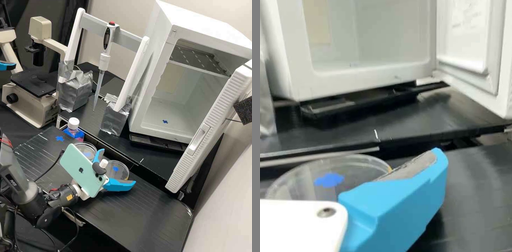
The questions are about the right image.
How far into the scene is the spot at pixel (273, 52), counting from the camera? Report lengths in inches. 14.7 inches
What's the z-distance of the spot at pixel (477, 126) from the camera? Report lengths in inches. 12.9 inches
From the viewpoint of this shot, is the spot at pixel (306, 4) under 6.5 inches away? Nope
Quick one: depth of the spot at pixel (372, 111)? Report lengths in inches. 16.8 inches
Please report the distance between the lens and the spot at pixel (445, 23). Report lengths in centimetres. 45.3 centimetres
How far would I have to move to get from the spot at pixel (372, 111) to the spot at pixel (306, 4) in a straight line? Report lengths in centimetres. 19.0 centimetres
